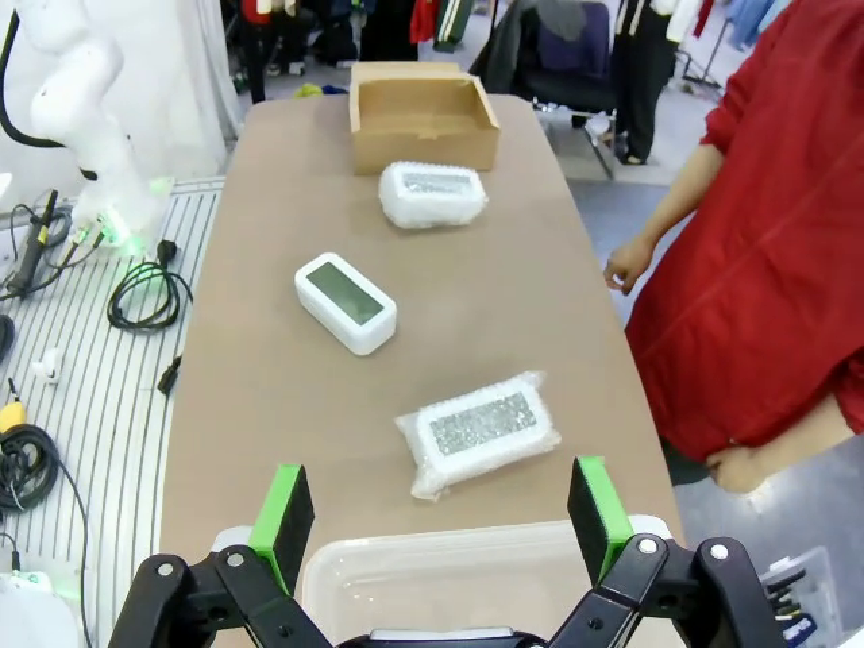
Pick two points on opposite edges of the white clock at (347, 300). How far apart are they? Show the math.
Actual span ~ 8.0 cm
Edge pixels: (324, 325), (368, 278)
Span in the image = sqrt((368 - 324)**2 + (325 - 278)**2) = 64 px
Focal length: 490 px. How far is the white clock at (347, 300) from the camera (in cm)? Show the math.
Depth = focal length * actual span / span in the image = 490 * 8.0 / 64 = 61.2 cm
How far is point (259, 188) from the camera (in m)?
0.768
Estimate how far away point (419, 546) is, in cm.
38.9
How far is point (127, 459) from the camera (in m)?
0.628
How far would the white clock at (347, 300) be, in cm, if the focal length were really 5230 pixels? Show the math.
Depth = focal length * actual span / span in the image = 5230 * 8.0 / 64 = 653.8 cm
